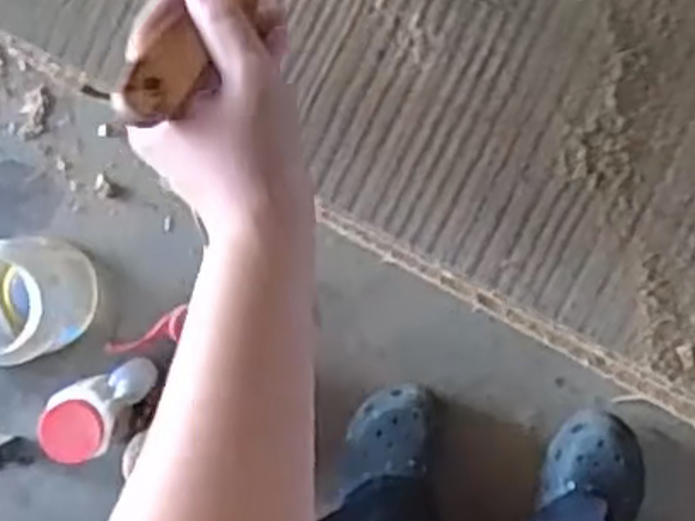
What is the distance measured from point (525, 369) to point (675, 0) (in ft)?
2.154

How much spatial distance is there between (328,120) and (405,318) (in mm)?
605

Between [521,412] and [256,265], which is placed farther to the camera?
[521,412]

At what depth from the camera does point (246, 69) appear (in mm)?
432

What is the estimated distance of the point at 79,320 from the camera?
1.100 meters

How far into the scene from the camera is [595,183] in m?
0.525

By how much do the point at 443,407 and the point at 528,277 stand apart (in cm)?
62.0

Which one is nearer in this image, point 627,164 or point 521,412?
point 627,164

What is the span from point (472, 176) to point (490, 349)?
2.010ft

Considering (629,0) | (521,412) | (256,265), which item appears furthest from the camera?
(521,412)

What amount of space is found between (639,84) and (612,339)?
126 millimetres

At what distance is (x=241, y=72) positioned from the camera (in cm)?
43.1

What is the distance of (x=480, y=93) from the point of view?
52.3 centimetres

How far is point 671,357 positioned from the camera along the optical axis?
530mm

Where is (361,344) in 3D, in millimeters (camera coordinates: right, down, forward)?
(14, 89, 1120)

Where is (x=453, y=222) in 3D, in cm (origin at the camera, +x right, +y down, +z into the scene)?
(5.3, -1.9, 53.1)

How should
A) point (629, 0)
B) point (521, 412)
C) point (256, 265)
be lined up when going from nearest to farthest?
point (256, 265)
point (629, 0)
point (521, 412)

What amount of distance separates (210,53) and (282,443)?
0.167 metres

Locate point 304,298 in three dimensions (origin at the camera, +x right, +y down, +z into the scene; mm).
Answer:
(-18, 15, 428)

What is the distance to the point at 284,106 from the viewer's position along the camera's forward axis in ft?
1.412

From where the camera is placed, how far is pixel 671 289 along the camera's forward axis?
52.7cm

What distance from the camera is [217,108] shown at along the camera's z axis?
0.431m
